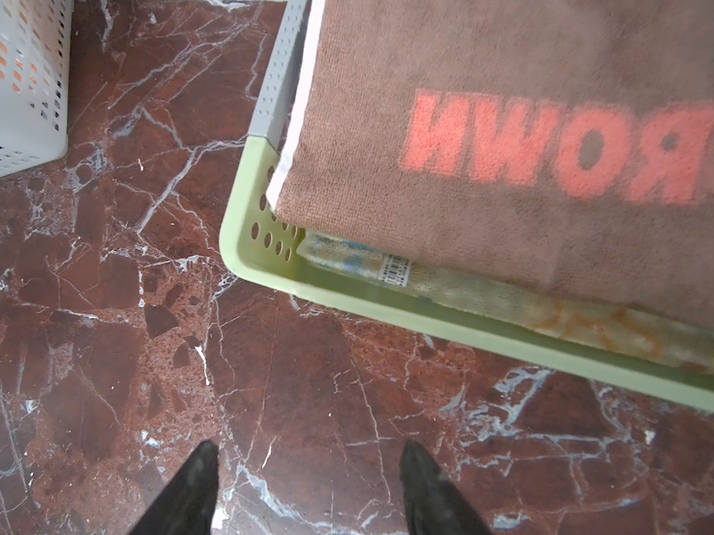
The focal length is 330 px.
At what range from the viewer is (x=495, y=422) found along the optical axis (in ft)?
0.670

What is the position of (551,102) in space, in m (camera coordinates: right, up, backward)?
(0.086, 0.070, -0.167)

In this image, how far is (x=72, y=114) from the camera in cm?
27.8

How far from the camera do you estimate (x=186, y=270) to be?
0.782ft

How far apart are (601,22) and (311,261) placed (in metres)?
0.175

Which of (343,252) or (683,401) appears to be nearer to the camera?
(683,401)

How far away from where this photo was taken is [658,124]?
0.522 feet

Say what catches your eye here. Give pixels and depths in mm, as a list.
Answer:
- green basket (248, 246): 159 mm
- pale folded towel (510, 302): 205 mm

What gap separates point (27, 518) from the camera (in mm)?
212

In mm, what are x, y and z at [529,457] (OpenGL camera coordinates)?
(92, -97, -200)

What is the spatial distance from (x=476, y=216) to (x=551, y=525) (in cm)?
15.8

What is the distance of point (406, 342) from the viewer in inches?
8.51

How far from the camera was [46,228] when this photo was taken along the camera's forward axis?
25.7 centimetres

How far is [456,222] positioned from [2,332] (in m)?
0.366

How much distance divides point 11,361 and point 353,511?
0.967 ft

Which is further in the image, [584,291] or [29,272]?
[29,272]

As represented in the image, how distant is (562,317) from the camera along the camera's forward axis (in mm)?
198

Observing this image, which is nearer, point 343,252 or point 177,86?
point 343,252
